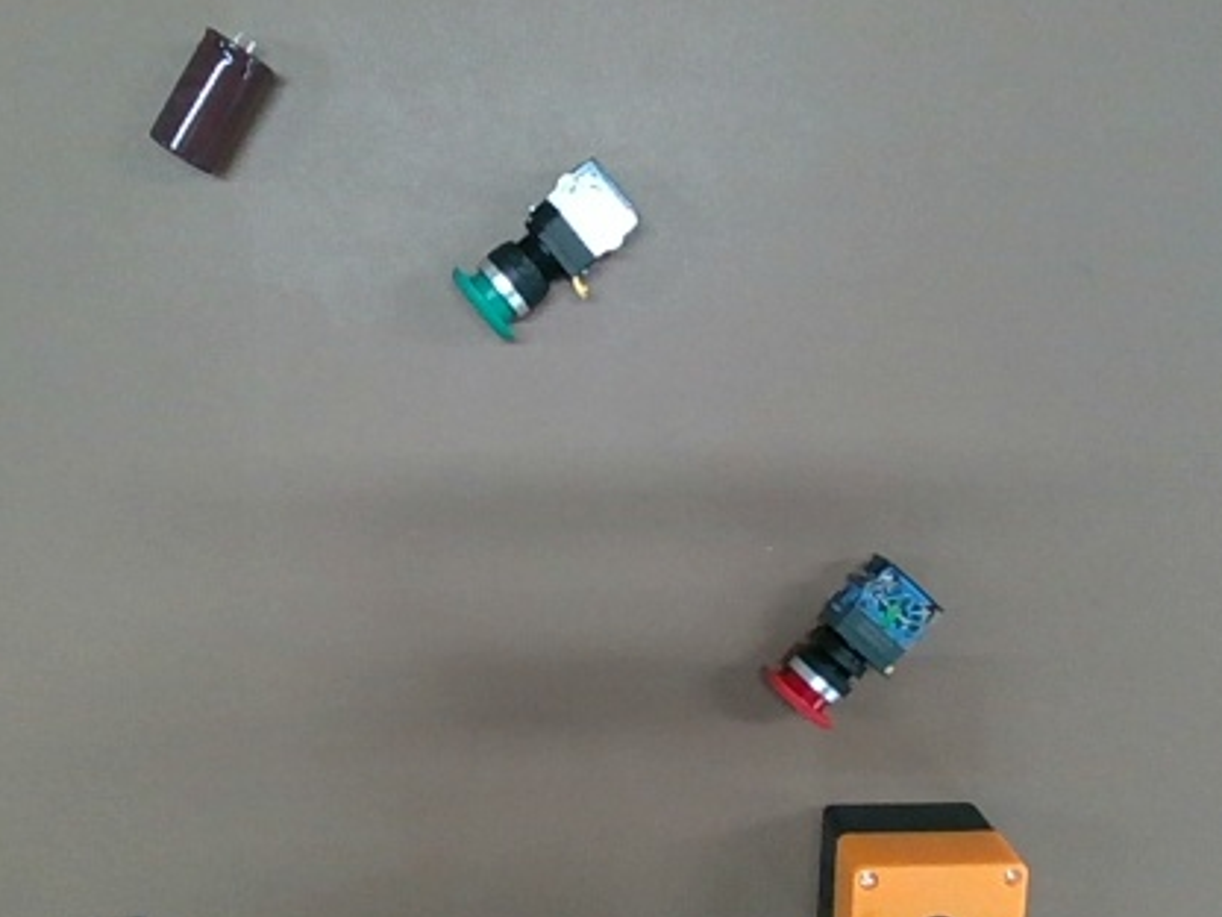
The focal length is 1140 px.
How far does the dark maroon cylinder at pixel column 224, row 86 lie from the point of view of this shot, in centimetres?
roughly 46.1 centimeters
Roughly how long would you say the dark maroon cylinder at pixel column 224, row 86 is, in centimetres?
roughly 5.3 centimeters
